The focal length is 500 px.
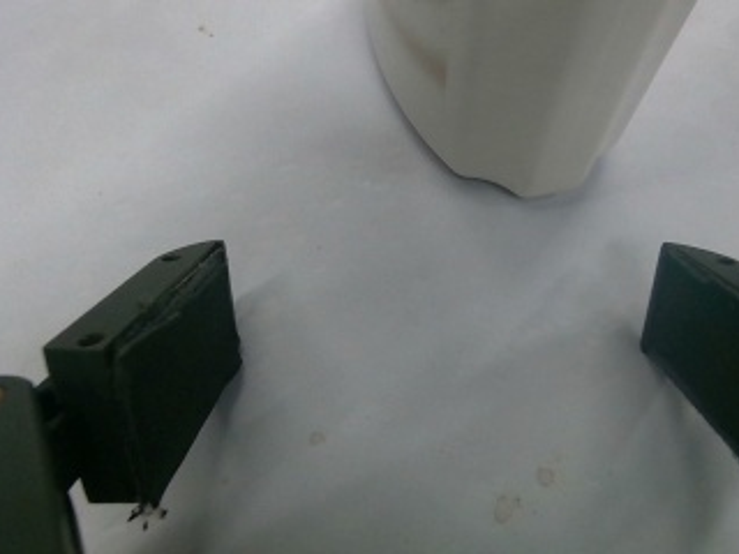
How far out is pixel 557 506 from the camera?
3.49 inches

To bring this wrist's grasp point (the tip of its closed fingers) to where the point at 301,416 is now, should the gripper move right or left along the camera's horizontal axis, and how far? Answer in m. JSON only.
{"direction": "left", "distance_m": 0.032}

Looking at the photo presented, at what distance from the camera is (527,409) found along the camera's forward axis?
3.77 inches

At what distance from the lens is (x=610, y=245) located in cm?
10.9

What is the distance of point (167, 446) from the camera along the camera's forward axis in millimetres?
72

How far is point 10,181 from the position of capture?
0.124 m

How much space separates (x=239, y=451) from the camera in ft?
0.316

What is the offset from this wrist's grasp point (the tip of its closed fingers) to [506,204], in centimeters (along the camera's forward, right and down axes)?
(0.4, 1.3, -1.9)

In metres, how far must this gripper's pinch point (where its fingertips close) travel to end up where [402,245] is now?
0.014

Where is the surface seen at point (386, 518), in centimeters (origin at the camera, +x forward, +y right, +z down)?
(9.0, 0.3, 4.4)

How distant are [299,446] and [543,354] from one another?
5.2cm

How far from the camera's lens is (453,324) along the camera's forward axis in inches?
4.08

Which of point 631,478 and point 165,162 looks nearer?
point 631,478

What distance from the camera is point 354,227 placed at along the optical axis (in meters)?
0.114

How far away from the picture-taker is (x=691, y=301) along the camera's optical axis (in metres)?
0.077

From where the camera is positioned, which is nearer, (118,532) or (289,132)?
(118,532)

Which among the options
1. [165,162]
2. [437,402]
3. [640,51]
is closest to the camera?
[640,51]

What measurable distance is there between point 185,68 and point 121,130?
24mm

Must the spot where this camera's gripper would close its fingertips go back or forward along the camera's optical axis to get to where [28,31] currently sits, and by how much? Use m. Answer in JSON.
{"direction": "forward", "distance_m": 0.034}

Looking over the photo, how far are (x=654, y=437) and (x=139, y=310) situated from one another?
9.3 centimetres

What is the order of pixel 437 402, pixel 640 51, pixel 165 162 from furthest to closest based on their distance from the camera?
pixel 165 162
pixel 437 402
pixel 640 51

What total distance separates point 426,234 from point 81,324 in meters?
0.069

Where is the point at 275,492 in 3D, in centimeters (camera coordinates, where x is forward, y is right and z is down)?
(9.3, -1.7, 4.0)

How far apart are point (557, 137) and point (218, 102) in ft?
0.279

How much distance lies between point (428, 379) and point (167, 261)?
5.2 cm

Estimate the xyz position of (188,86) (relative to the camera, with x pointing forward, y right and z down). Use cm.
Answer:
(13.3, -4.7, -4.9)

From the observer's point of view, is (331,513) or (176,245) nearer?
(331,513)
